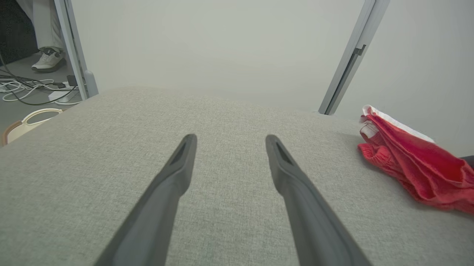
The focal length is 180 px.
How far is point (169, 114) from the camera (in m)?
0.324
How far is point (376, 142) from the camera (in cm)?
26.8
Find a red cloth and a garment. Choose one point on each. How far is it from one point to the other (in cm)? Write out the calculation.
Red cloth: pixel (433, 174), depth ≈ 20.2 cm
Garment: pixel (45, 31), depth ≈ 125.5 cm
Offset across the image ≈ 181.7 cm
Depth offset = 125.5 - 20.2 = 105.3 cm
Distance = √(offset across the image² + depth offset²) = √(181.7² + 105.3²) = 210.0 cm
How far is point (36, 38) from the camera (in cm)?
129.0
